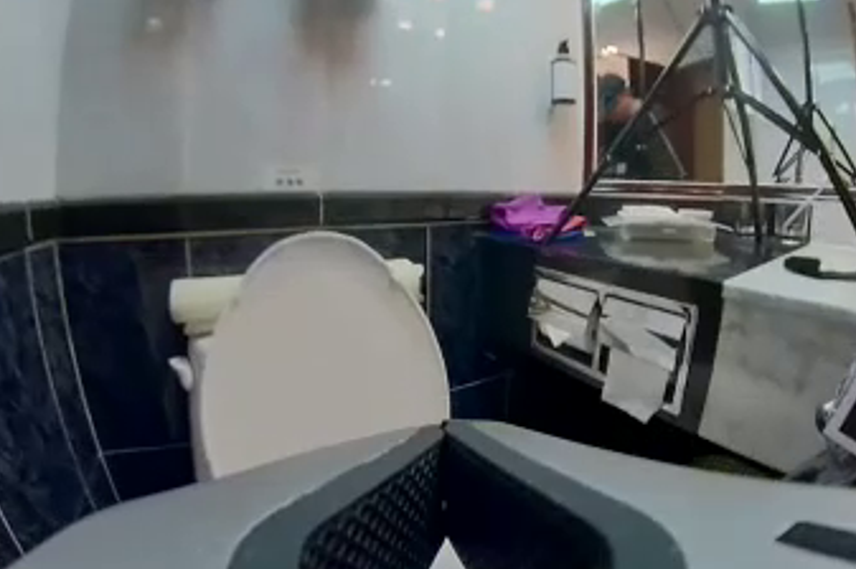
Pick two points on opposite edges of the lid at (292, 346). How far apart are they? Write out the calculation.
Physical size ~ 30.6 cm
Edges: (206, 368), (423, 315)
Size in pixels = sqrt((423 - 206)**2 + (368 - 315)**2) = 223 px
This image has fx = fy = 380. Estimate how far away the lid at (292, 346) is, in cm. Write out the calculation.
Depth = focal length * physical size / size in pixels = 380 * 30.6 / 223 = 52.1 cm
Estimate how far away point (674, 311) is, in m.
0.470
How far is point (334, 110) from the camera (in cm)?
68.1
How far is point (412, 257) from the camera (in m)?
0.790
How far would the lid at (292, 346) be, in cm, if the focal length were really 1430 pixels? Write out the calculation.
Depth = focal length * physical size / size in pixels = 1430 * 30.6 / 223 = 196.2 cm
